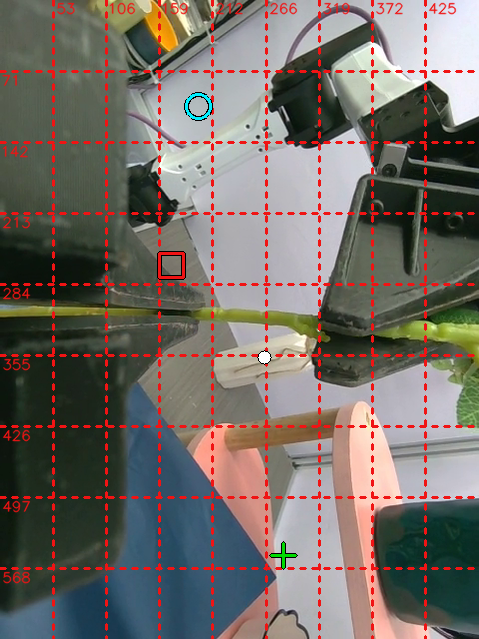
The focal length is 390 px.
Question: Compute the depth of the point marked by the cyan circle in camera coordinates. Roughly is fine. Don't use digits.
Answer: Eight hundred forty-three millimetres

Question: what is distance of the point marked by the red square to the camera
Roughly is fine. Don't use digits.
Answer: Seven hundred ninety-two millimetres

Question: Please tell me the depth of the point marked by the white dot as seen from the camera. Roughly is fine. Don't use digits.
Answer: Seven hundred sixty-seven millimetres

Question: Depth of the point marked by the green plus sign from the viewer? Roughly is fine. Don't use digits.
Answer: Eight hundred thirty-six millimetres

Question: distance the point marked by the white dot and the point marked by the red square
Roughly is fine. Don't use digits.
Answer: Two hundred sixty-five millimetres

